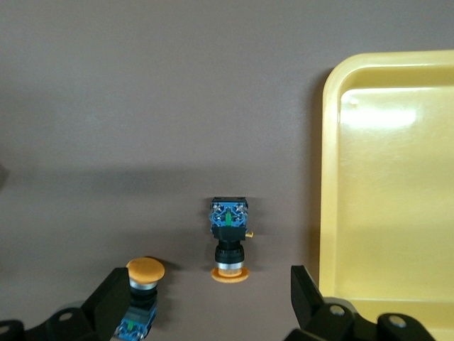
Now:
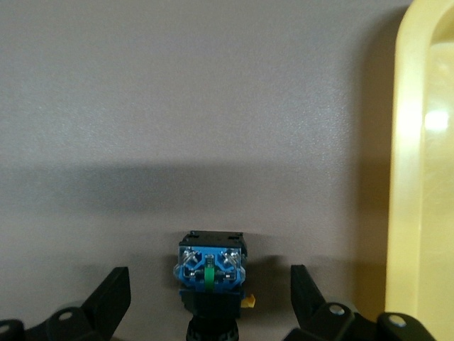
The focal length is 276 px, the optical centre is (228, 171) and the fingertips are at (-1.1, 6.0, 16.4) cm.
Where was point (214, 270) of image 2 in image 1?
[231, 215]
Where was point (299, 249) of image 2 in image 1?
[277, 205]
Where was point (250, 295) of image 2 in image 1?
[250, 231]
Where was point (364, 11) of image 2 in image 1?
[311, 69]
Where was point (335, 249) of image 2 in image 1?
[298, 204]
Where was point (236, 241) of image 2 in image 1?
[242, 200]
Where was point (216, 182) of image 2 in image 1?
[229, 168]
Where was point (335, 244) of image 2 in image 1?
[297, 202]
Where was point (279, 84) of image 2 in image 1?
[264, 110]
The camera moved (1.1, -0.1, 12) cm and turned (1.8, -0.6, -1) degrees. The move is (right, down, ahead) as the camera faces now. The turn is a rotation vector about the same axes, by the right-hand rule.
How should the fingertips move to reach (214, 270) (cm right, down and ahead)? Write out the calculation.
Same point in image 1: (231, 215)
Lens distortion: small
Corrected for the turn = (231, 215) rotated by (-1.8, 0.6, 1) degrees = (233, 224)
Shift in y = 224 - 270 = -46 px
Pixels from centre = 224 - 171 = 53 px
Depth = (focal length · move down - pixels from centre · move ahead) / shift = (276 · (-0.1) - 53 · 12) / (-46) = (-27.6 - 636) / (-46) = -663.6 / (-46) = 14.4 cm
Right of the camera = (x - centre x) · depth / focal length = (214 - 228) · 14.4 / 276 = -0.7 cm
Down from the camera = (y - centre y) · depth / focal length = (270 - 171) · 14.4 / 276 = 5.2 cm
From the fingertips = (right, down, depth) - fingertips = (-0.7, 5.2, 14.4) - (-1.1, 6.0, 16.4) = (0.4, -0.8, -2.0) cm
Would the fingertips close on that exact spot? maybe
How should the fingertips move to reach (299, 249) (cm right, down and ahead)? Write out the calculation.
Same point in image 1: (277, 205)
Lens distortion: small
Corrected for the turn = (277, 205) rotated by (-1.8, 0.6, 1) degrees = (280, 215)
Shift in y = 215 - 249 = -34 px
Pixels from centre = 215 - 171 = 44 px
Depth = (focal length · move down - pixels from centre · move ahead) / shift = (276 · (-0.1) - 44 · 12) / (-34) = (-27.6 - 528) / (-34) = -555.6 / (-34) = 16.3 cm
Right of the camera = (x - centre x) · depth / focal length = (299 - 228) · 16.3 / 276 = 4.2 cm
Down from the camera = (y - centre y) · depth / focal length = (249 - 171) · 16.3 / 276 = 4.6 cm
From the fingertips = (right, down, depth) - fingertips = (4.2, 4.6, 16.3) - (-1.1, 6.0, 16.4) = (5.3, -1.4, -0.1) cm
Would the fingertips close on that exact spot? no
